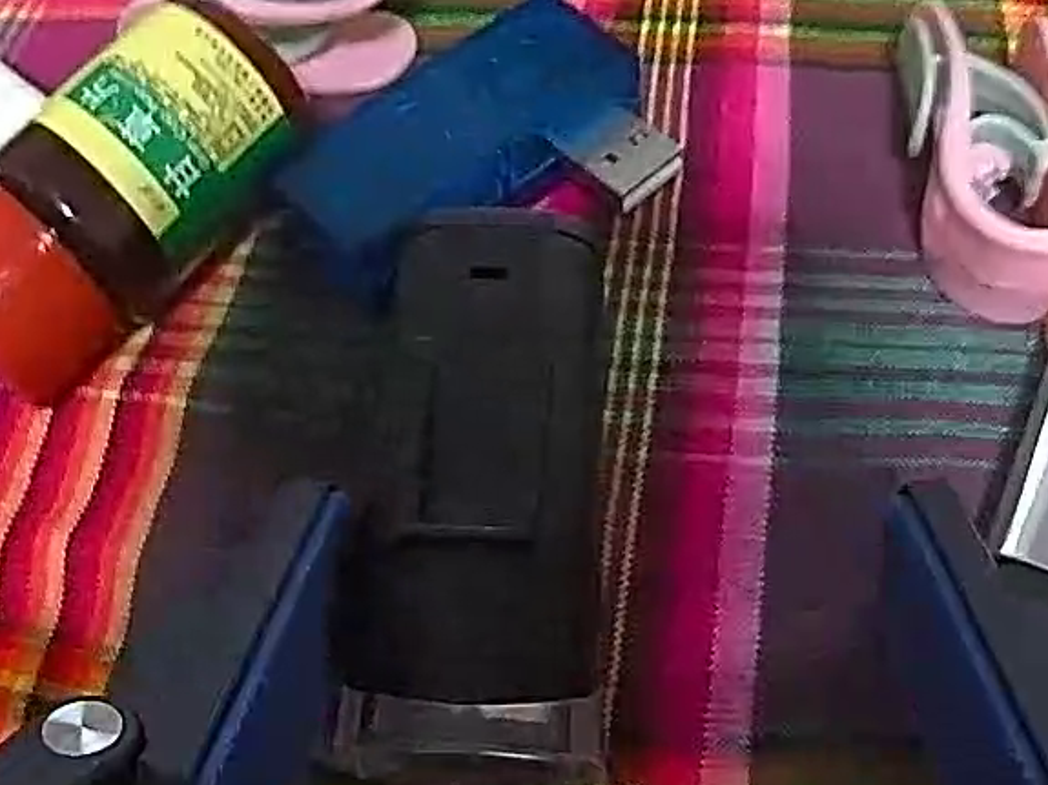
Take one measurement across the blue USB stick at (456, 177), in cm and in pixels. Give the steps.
Physical size ≈ 5.1 cm
Opposite edges: (320, 261), (639, 66)
Apparent size = √((639 - 320)² + (261 - 66)²) = 374 px
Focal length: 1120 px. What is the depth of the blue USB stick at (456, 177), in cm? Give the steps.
Distance = focal length × physical size / apparent size = 1120 × 5.1 / 374 = 15.3 cm
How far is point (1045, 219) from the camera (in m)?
0.138
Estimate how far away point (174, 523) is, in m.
0.129
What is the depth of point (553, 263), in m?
0.129
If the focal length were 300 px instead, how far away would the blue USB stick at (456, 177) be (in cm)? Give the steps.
Distance = focal length × physical size / apparent size = 300 × 5.1 / 374 = 4.1 cm
